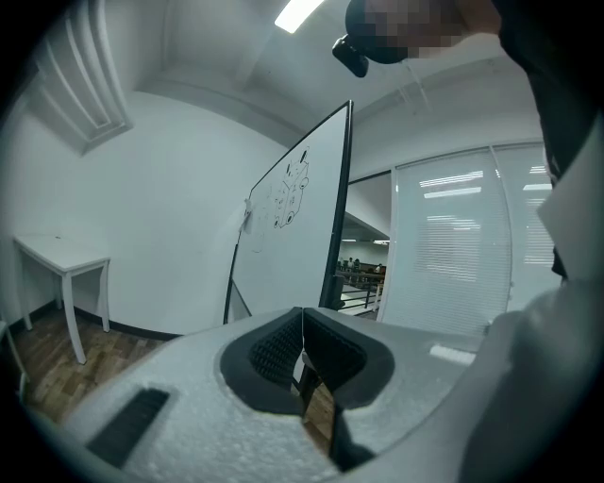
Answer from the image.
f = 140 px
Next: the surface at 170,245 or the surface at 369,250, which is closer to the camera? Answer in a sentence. Looking at the surface at 170,245 and the surface at 369,250, the camera sits closer to the surface at 170,245.
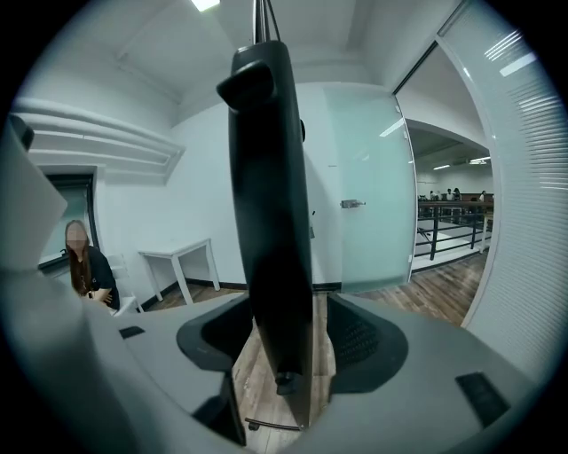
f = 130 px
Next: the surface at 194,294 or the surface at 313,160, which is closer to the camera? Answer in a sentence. Looking at the surface at 194,294 and the surface at 313,160, the camera sits closer to the surface at 313,160.
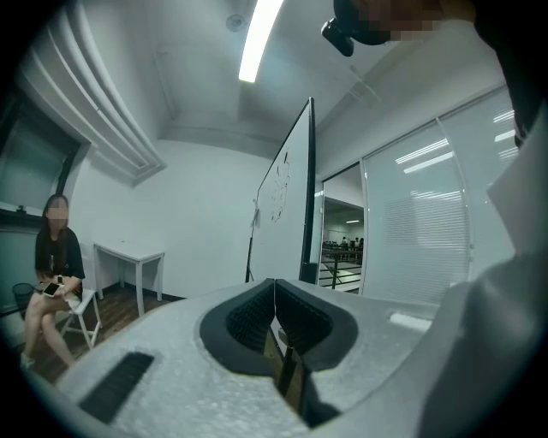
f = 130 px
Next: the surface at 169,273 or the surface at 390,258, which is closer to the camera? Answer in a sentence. Looking at the surface at 169,273 and the surface at 390,258, the camera sits closer to the surface at 390,258.
